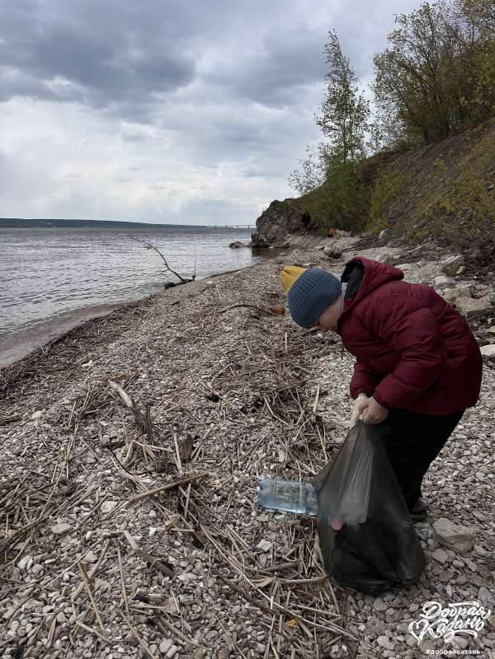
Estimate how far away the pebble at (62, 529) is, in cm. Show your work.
Edges: (51, 532), (71, 525)
Actual span ≈ 15.0 cm
Span in the image = √((71 − 51)² + (532 − 525)²) = 21 px
Focal length ≈ 420 px
Depth = focal length × actual span / span in the image = 420 × 15.0 / 21 = 300.0 cm
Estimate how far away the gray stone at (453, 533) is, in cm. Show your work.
Edges: (432, 526), (474, 543)
Actual span ≈ 29.1 cm
Span in the image = √((474 − 432)² + (543 − 526)²) = 45 px
Depth = focal length × actual span / span in the image = 420 × 29.1 / 45 = 271.6 cm
